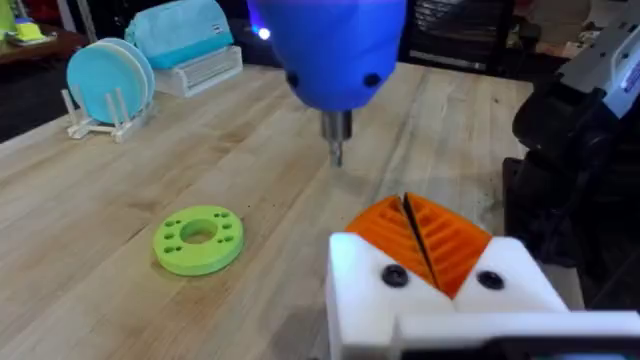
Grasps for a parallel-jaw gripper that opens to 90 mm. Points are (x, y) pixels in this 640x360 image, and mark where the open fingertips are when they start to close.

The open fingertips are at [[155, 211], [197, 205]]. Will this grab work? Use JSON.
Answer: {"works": false, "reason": "misses"}

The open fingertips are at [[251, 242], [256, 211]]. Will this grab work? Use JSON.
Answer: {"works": false, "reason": "slips"}

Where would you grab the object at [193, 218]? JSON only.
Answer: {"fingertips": [[196, 238], [201, 291]]}

